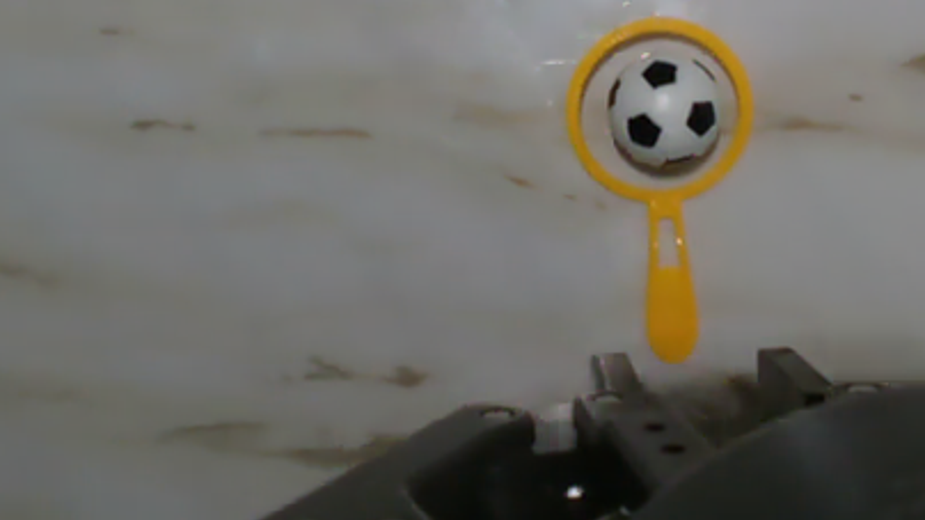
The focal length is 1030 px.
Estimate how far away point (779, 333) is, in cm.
33.2
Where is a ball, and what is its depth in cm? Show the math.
Position in the image: (665, 99)
Endpoints: (663, 58), (663, 168)
Apparent span = 168 − 58 = 110 px
Real span ≈ 3.2 cm
Distance = focal length × real span ÷ apparent span = 1030 × 3.2 ÷ 110 = 30.0 cm
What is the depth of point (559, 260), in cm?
33.5
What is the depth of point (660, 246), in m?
0.33
